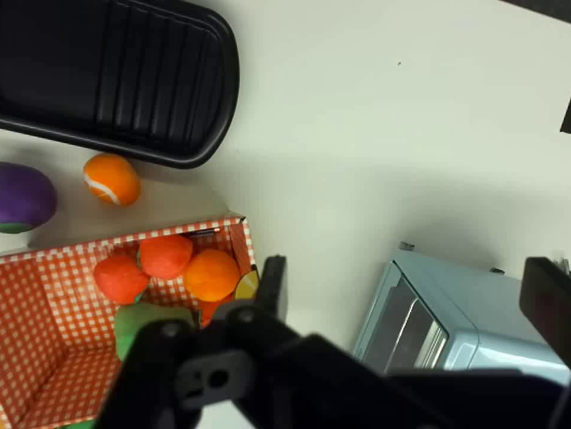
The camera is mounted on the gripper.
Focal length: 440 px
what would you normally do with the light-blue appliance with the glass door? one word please heating
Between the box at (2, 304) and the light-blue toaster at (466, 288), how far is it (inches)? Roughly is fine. The straight-line distance between the light-blue toaster at (466, 288) and the box at (2, 304) is 18 inches.
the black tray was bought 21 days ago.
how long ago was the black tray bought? 21 days ago
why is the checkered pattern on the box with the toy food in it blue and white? it's actually red and white, not blue and white.
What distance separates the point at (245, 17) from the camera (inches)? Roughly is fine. The point at (245, 17) lies at roughly 17 inches from the camera.
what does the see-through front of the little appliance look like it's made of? glass or clear plastic
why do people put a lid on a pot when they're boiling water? it traps the heat so the water boils faster.
